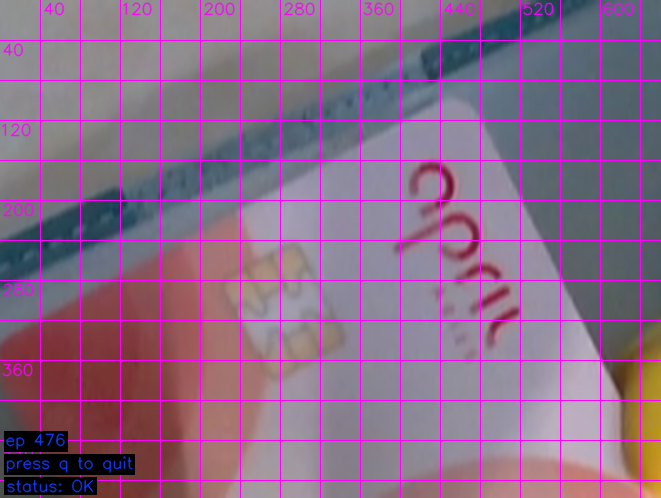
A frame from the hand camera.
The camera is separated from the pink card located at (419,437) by 9.5 centimetres.
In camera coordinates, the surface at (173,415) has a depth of 8.9 centimetres.
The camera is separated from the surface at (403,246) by 9.6 centimetres.
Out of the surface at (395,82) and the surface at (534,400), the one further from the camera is the surface at (395,82).
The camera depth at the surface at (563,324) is 10.0 centimetres.
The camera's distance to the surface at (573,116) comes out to 13.5 centimetres.
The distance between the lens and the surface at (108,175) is 10.6 centimetres.
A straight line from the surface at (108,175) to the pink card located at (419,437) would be 4.4 centimetres long.
